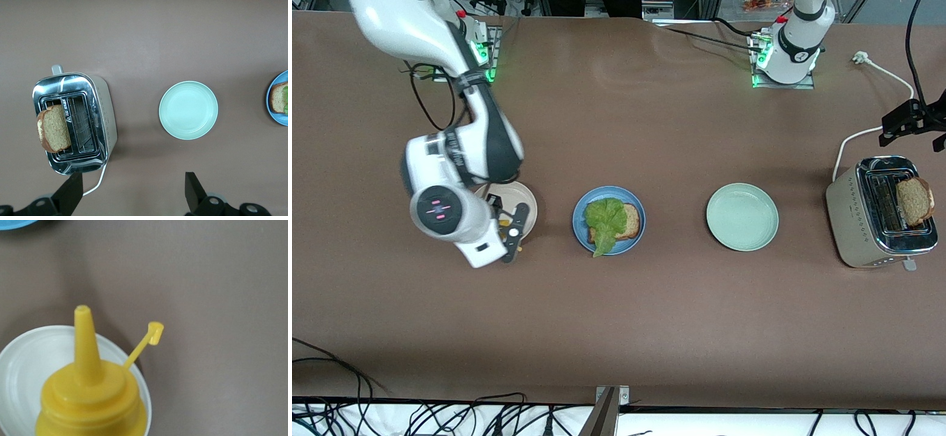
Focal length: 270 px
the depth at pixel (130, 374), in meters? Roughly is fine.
0.10 m.
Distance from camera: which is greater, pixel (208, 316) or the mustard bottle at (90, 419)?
Pixel (208, 316).
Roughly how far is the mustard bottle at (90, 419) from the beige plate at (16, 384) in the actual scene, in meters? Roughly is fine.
0.28 m.
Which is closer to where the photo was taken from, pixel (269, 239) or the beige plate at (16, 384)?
Pixel (269, 239).
